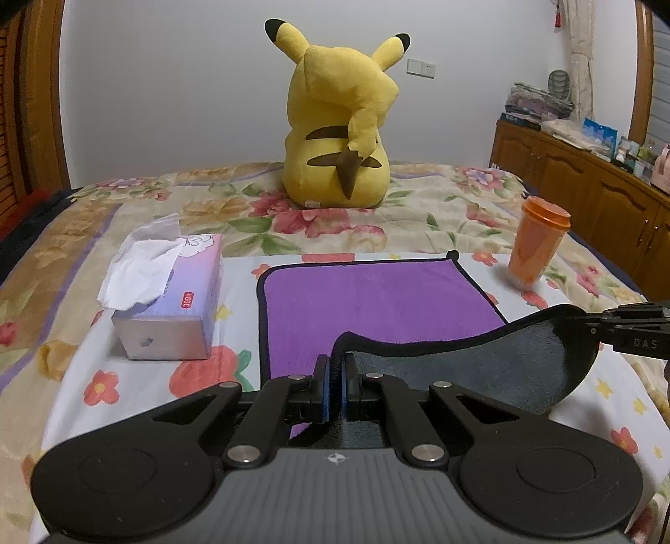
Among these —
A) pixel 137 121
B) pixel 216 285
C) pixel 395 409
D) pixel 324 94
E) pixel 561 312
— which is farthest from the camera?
pixel 137 121

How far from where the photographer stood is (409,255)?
0.47 metres

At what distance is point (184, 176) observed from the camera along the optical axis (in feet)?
2.43

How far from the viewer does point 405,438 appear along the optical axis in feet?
0.21

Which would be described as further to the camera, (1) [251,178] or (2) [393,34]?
(2) [393,34]

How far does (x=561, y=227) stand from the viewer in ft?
1.13

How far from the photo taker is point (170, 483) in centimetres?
4.5

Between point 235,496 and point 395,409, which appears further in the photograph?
point 395,409

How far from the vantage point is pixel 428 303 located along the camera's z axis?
368 mm

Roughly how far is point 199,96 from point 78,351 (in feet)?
4.71

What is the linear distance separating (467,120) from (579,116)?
0.72 metres

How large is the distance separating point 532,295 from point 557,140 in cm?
135.7

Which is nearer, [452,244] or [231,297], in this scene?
[231,297]

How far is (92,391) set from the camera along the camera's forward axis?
0.690 ft

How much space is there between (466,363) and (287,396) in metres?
0.17

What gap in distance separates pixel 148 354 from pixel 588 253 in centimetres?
93.2

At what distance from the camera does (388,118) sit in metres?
1.49

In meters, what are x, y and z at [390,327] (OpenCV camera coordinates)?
(0.056, 0.040, 0.329)

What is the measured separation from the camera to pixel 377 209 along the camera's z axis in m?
0.62

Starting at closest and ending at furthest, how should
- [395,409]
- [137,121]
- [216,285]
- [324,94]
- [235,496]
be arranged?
[235,496] → [395,409] → [216,285] → [324,94] → [137,121]

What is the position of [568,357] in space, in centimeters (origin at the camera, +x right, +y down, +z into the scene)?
(19.9, 5.8, 21.2)

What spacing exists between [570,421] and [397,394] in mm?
282

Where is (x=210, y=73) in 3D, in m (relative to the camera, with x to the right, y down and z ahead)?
(-0.609, -1.034, 1.129)
